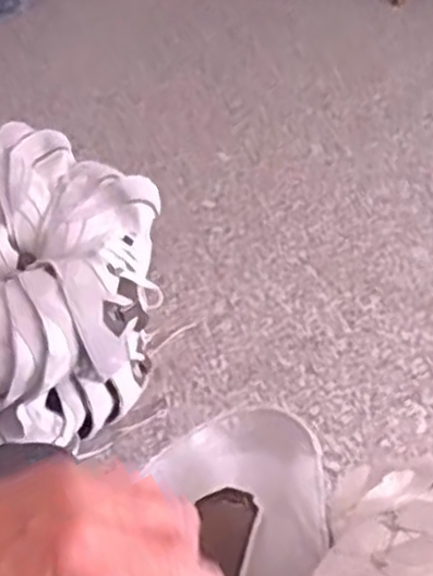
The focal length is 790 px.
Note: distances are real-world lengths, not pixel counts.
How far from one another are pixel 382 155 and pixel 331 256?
10.22 inches

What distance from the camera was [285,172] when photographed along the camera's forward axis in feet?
4.342

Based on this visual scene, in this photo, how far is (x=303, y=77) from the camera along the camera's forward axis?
1.487m

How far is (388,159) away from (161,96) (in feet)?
1.361

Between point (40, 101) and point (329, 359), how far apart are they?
71.4 cm

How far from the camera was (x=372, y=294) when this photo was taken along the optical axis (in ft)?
3.795

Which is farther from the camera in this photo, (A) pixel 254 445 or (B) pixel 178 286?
(B) pixel 178 286

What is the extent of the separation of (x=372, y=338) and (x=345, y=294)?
0.084 m

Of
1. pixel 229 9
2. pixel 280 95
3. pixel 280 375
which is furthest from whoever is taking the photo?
pixel 229 9

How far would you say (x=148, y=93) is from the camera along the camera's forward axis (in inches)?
55.40

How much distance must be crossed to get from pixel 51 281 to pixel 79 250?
7.6 centimetres

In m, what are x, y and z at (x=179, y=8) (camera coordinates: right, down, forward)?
(-0.078, -0.585, 1.637)

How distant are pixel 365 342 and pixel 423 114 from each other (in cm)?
52.8

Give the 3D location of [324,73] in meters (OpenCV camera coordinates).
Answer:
(0.204, -0.408, 1.501)

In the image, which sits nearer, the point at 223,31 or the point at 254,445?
the point at 254,445

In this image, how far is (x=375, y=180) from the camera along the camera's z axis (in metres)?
1.324

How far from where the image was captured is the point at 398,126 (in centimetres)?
140.9

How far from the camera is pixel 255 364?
1084mm

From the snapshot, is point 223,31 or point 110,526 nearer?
point 110,526

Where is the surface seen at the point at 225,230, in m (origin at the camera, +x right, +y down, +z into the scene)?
(0.013, -0.091, 1.238)

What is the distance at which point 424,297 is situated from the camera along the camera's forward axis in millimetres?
1153

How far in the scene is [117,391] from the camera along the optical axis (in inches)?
38.23

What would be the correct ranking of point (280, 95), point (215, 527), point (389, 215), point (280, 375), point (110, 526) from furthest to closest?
point (280, 95) → point (389, 215) → point (280, 375) → point (215, 527) → point (110, 526)
